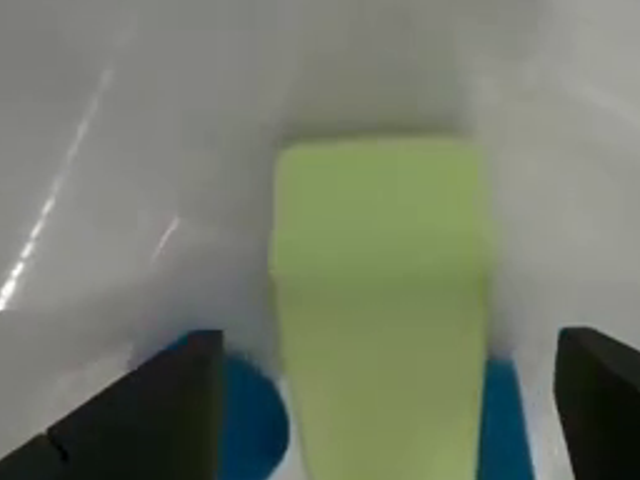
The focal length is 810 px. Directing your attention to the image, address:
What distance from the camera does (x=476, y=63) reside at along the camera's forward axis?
114 mm

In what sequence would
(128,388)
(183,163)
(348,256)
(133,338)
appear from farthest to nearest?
(133,338)
(183,163)
(348,256)
(128,388)

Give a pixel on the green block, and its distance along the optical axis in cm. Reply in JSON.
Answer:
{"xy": [381, 353], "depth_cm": 11.6}

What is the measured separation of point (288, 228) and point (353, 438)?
0.038 meters

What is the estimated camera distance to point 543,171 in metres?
0.126

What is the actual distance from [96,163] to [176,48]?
0.027 meters

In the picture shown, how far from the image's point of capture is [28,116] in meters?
0.125

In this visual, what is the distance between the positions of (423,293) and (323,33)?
3.8cm

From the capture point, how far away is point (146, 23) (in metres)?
0.113

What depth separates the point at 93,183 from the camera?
134 mm

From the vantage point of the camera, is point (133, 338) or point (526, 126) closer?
point (526, 126)

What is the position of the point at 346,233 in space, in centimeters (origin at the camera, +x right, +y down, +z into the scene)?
(0.4, -0.1, 11.2)

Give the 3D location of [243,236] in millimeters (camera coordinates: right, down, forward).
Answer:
(-13, -1, 140)

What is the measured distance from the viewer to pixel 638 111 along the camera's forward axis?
0.385 ft

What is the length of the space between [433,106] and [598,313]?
5.6 centimetres

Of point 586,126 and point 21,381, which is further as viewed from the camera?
point 21,381

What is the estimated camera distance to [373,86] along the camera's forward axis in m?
0.117

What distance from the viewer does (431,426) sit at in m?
0.126
